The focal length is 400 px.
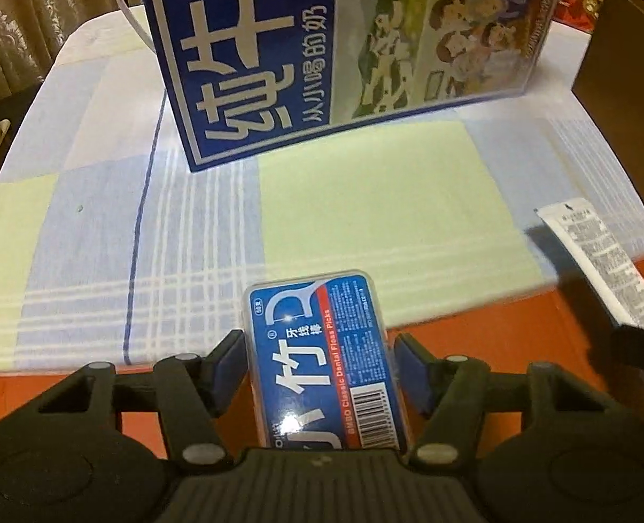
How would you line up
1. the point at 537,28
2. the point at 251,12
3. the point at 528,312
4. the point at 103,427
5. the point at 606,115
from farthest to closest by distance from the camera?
the point at 606,115, the point at 537,28, the point at 528,312, the point at 251,12, the point at 103,427

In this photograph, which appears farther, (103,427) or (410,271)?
(410,271)

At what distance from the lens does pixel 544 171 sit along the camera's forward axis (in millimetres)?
241

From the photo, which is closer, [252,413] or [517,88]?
[252,413]

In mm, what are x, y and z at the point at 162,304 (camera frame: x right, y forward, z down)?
(-80, 188, 22)

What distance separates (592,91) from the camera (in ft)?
0.88

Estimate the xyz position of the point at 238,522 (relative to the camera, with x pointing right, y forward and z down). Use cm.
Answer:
(-1.2, 4.7, 3.7)

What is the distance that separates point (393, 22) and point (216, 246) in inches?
6.23

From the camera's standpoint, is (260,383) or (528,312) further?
(528,312)

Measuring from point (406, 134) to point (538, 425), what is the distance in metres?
0.23

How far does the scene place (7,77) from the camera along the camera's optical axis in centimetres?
101.8

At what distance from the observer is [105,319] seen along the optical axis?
182 mm

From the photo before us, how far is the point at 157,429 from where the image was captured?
0.509ft

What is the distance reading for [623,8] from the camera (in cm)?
19.6

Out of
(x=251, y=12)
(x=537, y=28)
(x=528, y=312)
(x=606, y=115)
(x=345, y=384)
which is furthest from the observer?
(x=606, y=115)

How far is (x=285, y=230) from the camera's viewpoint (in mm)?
212

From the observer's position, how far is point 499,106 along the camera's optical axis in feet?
0.91

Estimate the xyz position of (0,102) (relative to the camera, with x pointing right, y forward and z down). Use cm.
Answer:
(-120.9, 104.3, -57.8)

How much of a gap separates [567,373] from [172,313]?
169mm

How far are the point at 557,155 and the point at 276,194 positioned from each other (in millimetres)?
206

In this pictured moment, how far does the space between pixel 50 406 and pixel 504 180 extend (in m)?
0.26

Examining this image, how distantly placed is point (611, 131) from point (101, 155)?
0.40 m

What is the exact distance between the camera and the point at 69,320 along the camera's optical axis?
0.18 metres
